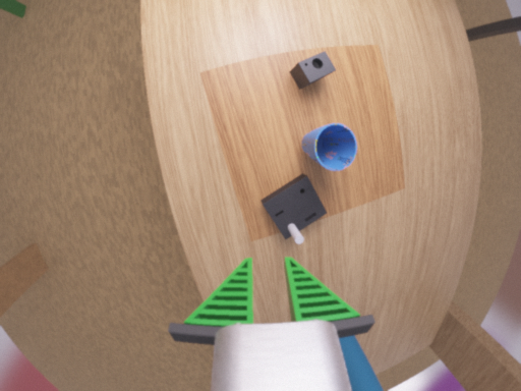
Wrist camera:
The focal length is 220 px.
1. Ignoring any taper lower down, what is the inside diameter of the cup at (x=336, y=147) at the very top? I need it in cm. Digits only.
7.2
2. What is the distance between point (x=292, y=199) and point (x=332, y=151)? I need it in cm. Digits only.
12.3
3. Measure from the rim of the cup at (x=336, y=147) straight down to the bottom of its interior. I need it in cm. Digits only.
11.0
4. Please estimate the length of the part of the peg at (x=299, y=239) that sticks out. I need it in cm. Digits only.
6.0
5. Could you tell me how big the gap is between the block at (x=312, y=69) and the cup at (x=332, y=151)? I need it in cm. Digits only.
8.2
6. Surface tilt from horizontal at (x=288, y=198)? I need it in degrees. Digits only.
0
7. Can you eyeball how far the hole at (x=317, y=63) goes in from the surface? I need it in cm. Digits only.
2.1
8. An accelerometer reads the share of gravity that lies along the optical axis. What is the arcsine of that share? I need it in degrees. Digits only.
73
